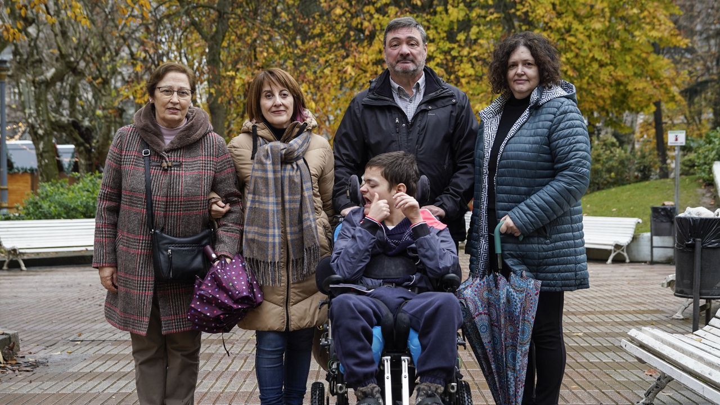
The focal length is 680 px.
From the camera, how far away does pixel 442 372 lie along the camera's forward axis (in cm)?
305

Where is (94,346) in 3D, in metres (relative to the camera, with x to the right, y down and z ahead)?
(-2.69, 1.46, 6.90)

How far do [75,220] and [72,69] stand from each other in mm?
5218

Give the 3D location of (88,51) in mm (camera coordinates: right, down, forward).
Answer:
(-7746, -4302, 19422)

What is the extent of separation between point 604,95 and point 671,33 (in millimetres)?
3005

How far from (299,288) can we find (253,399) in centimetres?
163

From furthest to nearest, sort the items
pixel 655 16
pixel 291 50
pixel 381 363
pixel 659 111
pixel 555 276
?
pixel 659 111
pixel 655 16
pixel 291 50
pixel 555 276
pixel 381 363

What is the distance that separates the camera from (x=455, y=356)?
3.10m

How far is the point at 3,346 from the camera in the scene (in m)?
6.18

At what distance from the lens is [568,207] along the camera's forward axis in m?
3.69

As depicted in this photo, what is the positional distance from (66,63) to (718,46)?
955 inches

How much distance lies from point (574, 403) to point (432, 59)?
11.4 metres

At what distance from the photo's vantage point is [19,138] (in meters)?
41.6

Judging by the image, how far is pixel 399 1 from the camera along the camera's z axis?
1664 cm

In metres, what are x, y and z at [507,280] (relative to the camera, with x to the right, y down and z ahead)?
(0.81, 0.43, 3.77)

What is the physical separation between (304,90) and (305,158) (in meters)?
9.49

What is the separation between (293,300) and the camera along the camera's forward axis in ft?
12.3

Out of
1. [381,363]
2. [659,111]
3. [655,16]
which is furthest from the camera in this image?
[659,111]

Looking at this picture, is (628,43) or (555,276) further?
(628,43)

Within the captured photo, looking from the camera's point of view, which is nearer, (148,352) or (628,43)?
(148,352)

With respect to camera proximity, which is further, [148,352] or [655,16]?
[655,16]

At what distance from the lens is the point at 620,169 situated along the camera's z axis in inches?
916

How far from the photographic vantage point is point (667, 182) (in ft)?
65.3
